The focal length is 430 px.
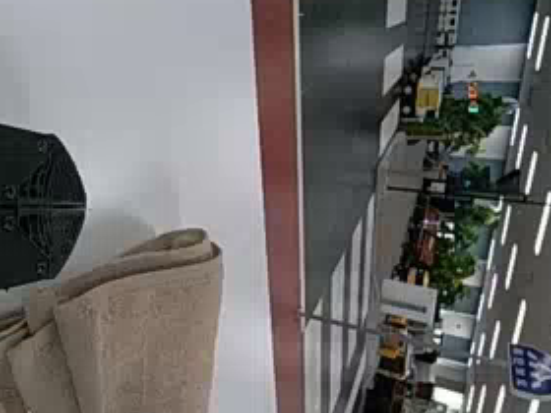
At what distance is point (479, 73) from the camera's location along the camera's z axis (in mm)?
14503

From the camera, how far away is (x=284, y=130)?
2913mm

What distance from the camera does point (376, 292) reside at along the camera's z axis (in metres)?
8.00

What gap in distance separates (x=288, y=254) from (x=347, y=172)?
192.7cm

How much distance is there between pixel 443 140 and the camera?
8.64m

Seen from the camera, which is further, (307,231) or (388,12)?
(388,12)

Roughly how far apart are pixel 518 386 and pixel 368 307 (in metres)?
4.58

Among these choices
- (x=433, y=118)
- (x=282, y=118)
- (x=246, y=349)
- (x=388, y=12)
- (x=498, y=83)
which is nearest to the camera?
(x=246, y=349)

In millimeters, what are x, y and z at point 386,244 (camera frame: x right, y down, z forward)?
(2088, 735, 8433)

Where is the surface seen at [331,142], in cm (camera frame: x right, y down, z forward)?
(51.4, -60.4, 411.3)

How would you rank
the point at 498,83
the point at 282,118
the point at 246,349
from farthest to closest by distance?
the point at 498,83
the point at 282,118
the point at 246,349

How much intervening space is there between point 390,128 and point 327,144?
13.394 ft

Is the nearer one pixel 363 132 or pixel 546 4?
pixel 363 132

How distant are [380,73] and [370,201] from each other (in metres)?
1.85

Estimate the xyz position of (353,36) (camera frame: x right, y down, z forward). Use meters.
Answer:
(0.774, -1.732, 4.436)

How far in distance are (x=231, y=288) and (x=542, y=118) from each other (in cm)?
1115.0

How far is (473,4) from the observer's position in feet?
45.39

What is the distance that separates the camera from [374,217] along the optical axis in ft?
22.58

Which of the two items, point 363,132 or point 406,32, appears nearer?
point 363,132

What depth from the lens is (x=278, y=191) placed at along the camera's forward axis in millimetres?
2941

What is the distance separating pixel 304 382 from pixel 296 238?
5.400 feet

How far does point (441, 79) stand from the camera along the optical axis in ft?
27.66

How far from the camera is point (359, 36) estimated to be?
468.6 cm
